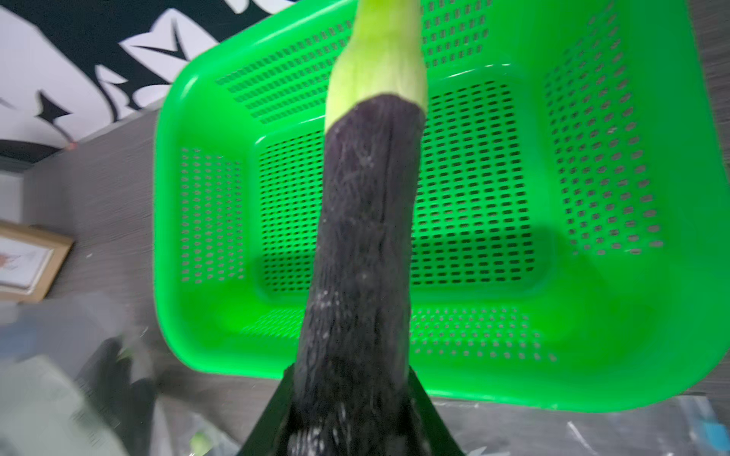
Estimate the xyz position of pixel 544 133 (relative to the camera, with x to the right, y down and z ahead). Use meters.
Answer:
(0.158, -0.074, 0.208)

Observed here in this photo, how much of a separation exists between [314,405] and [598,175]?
0.678ft

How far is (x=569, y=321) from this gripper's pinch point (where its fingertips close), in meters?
0.156

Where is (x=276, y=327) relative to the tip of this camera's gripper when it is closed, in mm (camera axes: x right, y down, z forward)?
(-71, 36, 148)

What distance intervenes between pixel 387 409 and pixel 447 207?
0.203 meters

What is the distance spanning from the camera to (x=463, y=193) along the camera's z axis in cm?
23.6

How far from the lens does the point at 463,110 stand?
24.2 cm

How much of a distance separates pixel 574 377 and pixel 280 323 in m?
0.219

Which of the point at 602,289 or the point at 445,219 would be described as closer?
the point at 602,289

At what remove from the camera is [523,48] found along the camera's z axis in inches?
8.20

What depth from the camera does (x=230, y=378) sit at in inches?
12.65

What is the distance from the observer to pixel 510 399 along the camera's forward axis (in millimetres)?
134

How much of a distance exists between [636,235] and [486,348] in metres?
0.100

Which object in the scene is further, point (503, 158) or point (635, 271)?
point (503, 158)

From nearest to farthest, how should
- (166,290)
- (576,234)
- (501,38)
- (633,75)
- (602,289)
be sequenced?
(633,75) < (602,289) < (576,234) < (501,38) < (166,290)

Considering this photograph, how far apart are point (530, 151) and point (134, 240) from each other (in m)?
0.543

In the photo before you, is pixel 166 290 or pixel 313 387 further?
pixel 166 290

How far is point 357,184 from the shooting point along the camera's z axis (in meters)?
0.069

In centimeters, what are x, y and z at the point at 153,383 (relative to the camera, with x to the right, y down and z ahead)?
(-28.5, 20.7, 36.9)

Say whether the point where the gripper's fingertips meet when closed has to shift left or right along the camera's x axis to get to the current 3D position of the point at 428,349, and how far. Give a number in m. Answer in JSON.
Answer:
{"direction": "right", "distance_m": 0.052}

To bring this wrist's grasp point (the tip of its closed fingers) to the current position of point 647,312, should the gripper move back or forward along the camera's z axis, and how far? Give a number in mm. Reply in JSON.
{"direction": "forward", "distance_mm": 30}

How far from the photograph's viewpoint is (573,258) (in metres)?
0.185

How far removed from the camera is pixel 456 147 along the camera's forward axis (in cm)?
24.0

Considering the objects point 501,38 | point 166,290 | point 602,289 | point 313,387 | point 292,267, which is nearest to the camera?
point 313,387

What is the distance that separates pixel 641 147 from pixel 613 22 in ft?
0.225

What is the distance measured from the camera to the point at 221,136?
0.287 metres

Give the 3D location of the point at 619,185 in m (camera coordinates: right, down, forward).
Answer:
(0.155, -0.024, 0.148)
